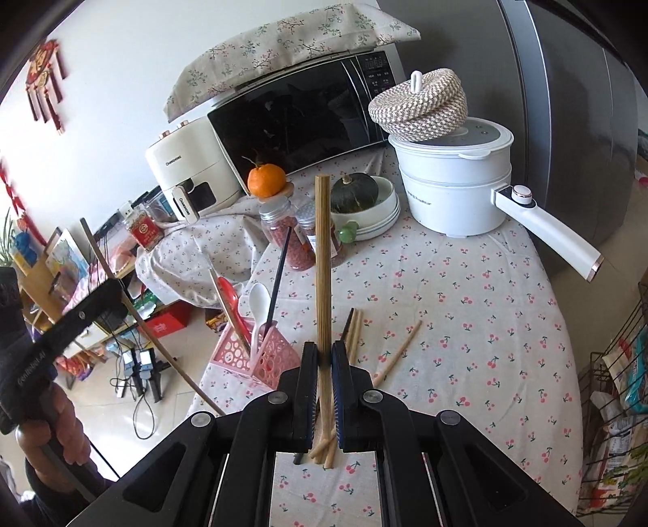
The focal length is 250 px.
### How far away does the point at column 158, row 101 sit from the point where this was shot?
22.3 in.

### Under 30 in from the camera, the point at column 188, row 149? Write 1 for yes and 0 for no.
1

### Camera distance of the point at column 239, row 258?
28.3 in.

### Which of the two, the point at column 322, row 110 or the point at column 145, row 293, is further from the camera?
The point at column 145, row 293.

